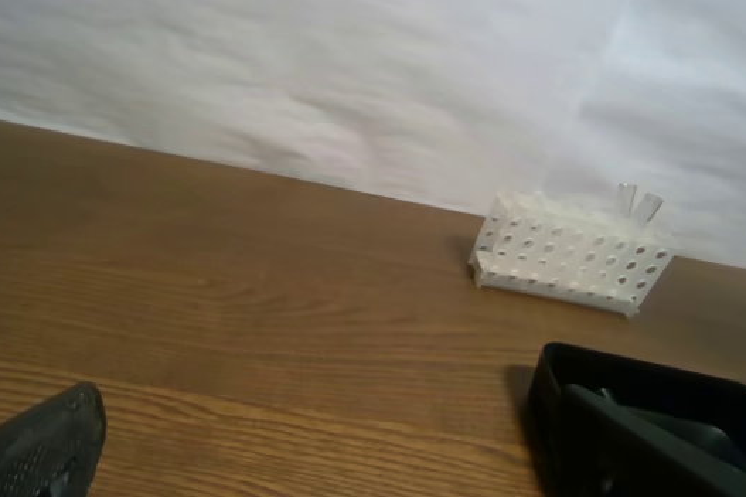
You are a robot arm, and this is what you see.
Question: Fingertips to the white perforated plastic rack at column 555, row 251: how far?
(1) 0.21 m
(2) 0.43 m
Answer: (2)

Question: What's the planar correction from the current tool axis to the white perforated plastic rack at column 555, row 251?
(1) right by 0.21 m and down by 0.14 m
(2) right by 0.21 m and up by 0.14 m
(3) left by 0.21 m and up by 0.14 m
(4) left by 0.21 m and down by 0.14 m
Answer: (1)

